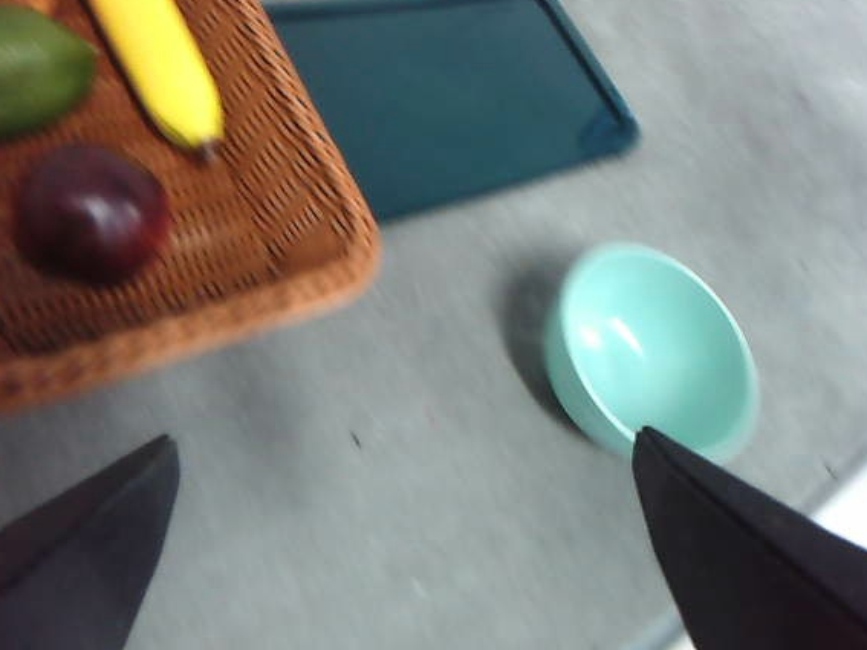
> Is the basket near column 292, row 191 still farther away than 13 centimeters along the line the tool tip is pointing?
Yes.
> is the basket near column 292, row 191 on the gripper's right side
No.
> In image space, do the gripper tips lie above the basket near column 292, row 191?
No.
